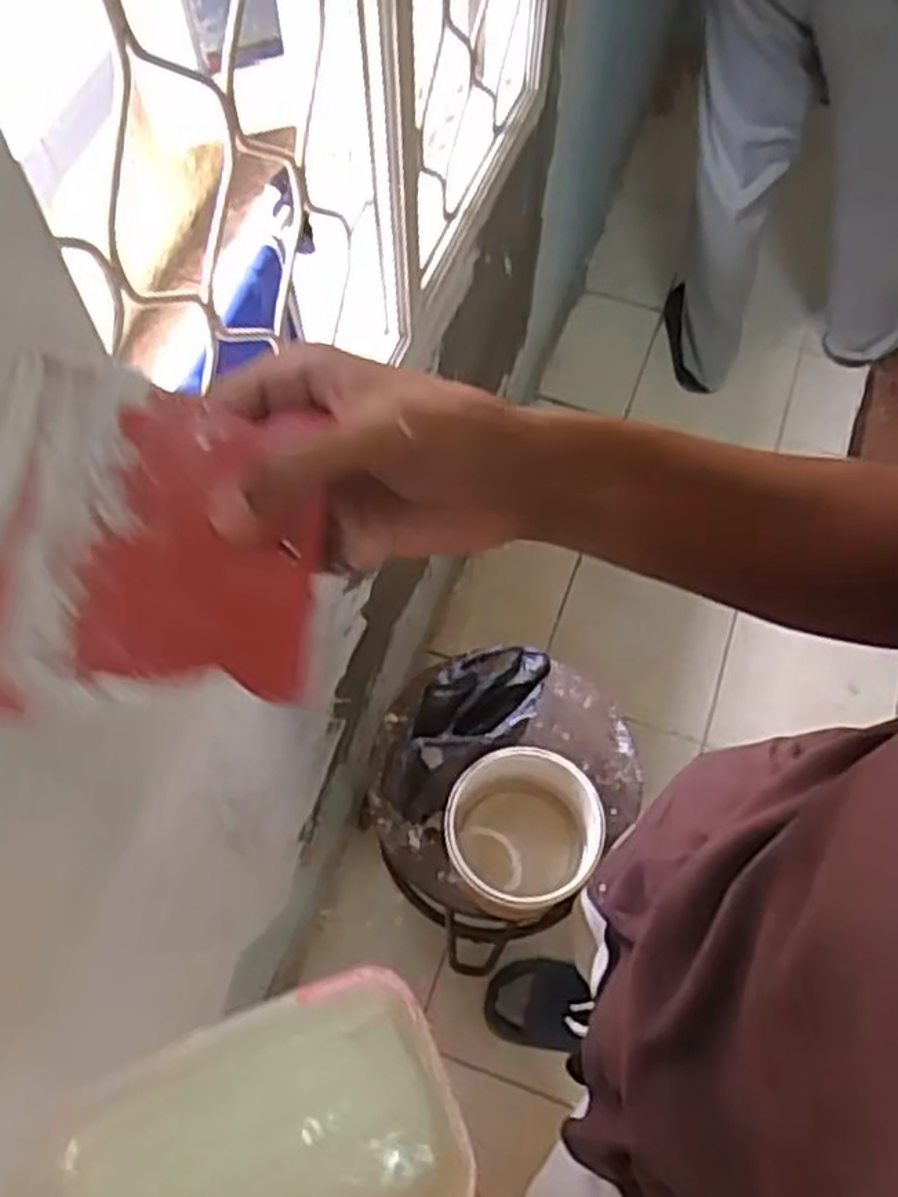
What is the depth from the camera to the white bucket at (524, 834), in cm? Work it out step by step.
Edges: (524, 746), (524, 920)
Real size across the line of sight ≈ 18.8 cm
Size in pixels = 920 - 746 = 174 px
Focal length ≈ 940 px
Depth = focal length × real size / size in pixels = 940 × 18.8 / 174 = 101.6 cm
